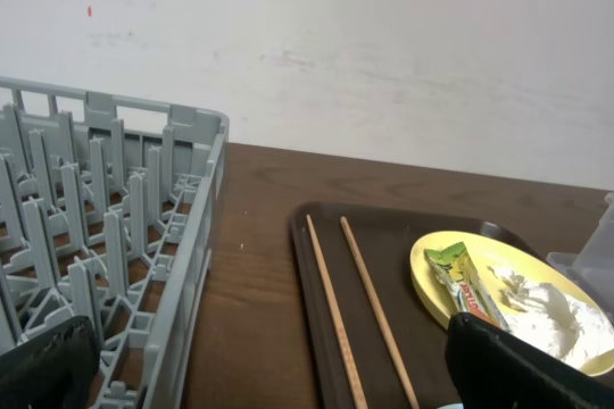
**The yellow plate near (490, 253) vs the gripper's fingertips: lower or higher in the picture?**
Higher.

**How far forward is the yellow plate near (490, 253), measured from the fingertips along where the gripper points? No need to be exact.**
289 mm.

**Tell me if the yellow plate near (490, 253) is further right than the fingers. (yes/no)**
Yes.

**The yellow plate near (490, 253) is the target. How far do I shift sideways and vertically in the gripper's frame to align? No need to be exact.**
261 mm to the right, 166 mm down.

